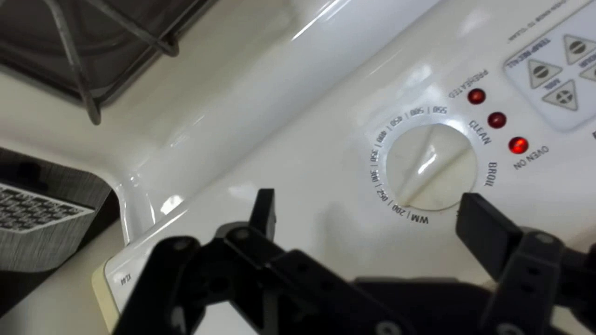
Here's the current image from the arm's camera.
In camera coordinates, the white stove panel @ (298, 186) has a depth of 237 mm.
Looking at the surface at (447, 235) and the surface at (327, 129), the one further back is the surface at (327, 129).
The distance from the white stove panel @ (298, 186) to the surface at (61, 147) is 267 mm.
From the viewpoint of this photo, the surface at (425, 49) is 210 mm away.
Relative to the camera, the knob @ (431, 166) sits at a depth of 202 mm.
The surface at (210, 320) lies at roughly 257 mm from the camera.
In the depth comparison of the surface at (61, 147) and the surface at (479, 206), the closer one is the surface at (479, 206).
